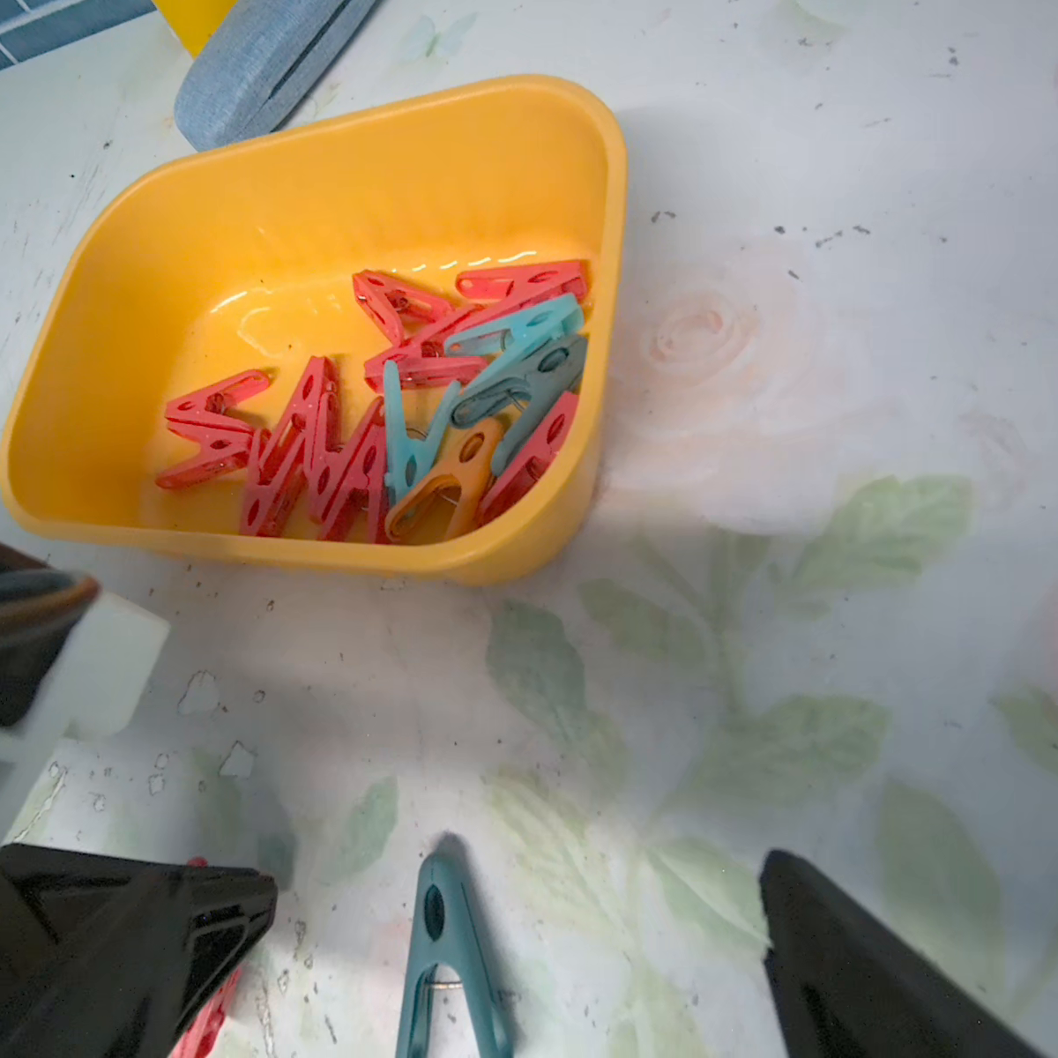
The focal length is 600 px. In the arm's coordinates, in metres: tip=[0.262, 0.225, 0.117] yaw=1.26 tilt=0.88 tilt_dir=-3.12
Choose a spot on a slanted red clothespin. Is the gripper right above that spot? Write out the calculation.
Slanted red clothespin: pixel (199, 420)
Spot straight below the gripper: (584, 839)
Error right in the image ≈ -0.171 m
Error up in the image ≈ 0.168 m
Image right, in the arm's axes = (cos(yaw), sin(yaw)) = (cos(1.26), sin(1.26)) = (0.306, 0.952)
Image up, in the arm's axes = (-sin(yaw), cos(yaw)) = (-0.952, 0.306)
Move = error right * image right + error up * image up = -0.171 * (0.306, 0.952) + 0.168 * (-0.952, 0.306) = (-0.212, -0.111) m
Target = tip + move = (0.262, 0.225) + (-0.212, -0.111) = (0.050, 0.114) m
Distance to move = sqrt((-0.212)^2 + (-0.111)^2) = 0.239 m
Lined up (within 0.02 m)? 0.239 >= 0.02, so no
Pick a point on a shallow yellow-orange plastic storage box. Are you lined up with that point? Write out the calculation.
Shallow yellow-orange plastic storage box: pixel (452, 182)
Spot straight below the gripper: (584, 839)
Error right in the image ≈ -0.030 m
Error up in the image ≈ 0.229 m
Image right, in the arm's axes = (cos(yaw), sin(yaw)) = (cos(1.26), sin(1.26)) = (0.306, 0.952)
Image up, in the arm's axes = (-sin(yaw), cos(yaw)) = (-0.952, 0.306)
Move = error right * image right + error up * image up = -0.030 * (0.306, 0.952) + 0.229 * (-0.952, 0.306) = (-0.227, 0.042) m
Target = tip + move = (0.262, 0.225) + (-0.227, 0.042) = (0.035, 0.267) m
Distance to move = sqrt((-0.227)^2 + 0.042^2) = 0.231 m
Lined up (within 0.02 m)? 0.231 >= 0.02, so no
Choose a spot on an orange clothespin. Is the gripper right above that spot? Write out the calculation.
Orange clothespin: pixel (458, 475)
Spot straight below the gripper: (584, 839)
Error right in the image ≈ -0.037 m
Error up in the image ≈ 0.117 m
Image right, in the arm's axes = (cos(yaw), sin(yaw)) = (cos(1.26), sin(1.26)) = (0.306, 0.952)
Image up, in the arm's axes = (-sin(yaw), cos(yaw)) = (-0.952, 0.306)
Move = error right * image right + error up * image up = -0.037 * (0.306, 0.952) + 0.117 * (-0.952, 0.306) = (-0.123, 0.001) m
Target = tip + move = (0.262, 0.225) + (-0.123, 0.001) = (0.139, 0.226) m
Distance to move = sqrt((-0.123)^2 + 0.001^2) = 0.123 m
Lined up (within 0.02 m)? 0.123 >= 0.02, so no
